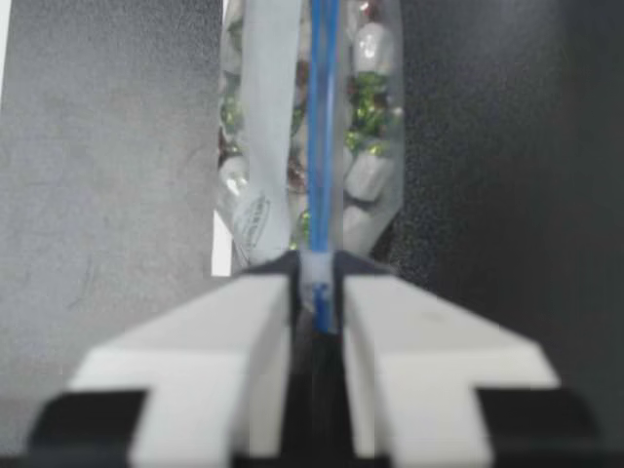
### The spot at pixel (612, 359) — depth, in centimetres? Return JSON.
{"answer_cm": 29.6}

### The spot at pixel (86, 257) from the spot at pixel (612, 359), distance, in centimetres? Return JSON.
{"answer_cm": 25.0}

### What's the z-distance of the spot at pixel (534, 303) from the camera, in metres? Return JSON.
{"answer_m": 0.295}

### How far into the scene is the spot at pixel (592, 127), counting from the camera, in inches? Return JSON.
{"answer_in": 12.1}

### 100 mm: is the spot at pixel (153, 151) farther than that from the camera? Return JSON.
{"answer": true}

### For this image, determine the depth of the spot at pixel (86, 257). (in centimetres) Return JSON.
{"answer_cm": 27.6}

